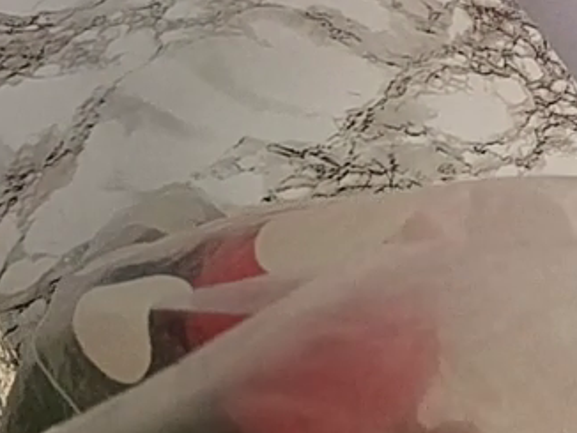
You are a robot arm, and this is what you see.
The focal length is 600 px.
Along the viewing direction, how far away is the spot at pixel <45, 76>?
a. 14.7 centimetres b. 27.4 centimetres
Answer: b
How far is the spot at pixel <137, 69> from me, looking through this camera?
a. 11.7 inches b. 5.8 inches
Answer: a
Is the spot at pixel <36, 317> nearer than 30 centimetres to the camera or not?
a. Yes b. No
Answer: a
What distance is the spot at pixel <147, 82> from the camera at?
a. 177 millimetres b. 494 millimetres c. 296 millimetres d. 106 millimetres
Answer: c
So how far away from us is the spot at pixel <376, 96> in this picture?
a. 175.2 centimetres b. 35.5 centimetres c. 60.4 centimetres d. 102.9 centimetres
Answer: b
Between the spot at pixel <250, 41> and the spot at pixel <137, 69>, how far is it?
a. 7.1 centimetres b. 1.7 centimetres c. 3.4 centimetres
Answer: a
